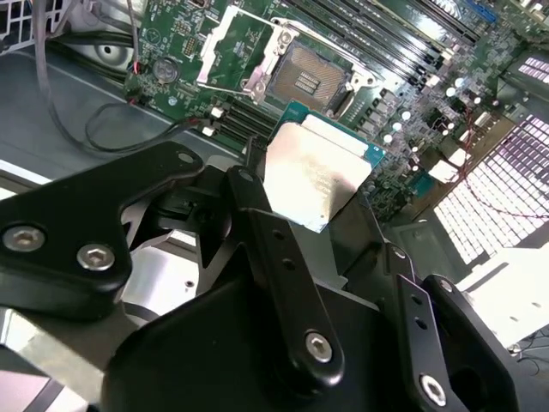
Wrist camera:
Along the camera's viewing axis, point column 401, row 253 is 0.121 m out.
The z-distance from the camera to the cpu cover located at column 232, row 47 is 0.284 m.
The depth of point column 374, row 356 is 0.077 m.
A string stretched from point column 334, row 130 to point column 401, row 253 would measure 0.057 m.
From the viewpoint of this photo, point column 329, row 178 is 0.147 m away.
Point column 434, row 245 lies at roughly 0.297 m from the camera.
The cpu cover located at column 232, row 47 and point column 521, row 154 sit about 0.249 m from each other.
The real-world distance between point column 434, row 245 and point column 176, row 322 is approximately 0.284 m.
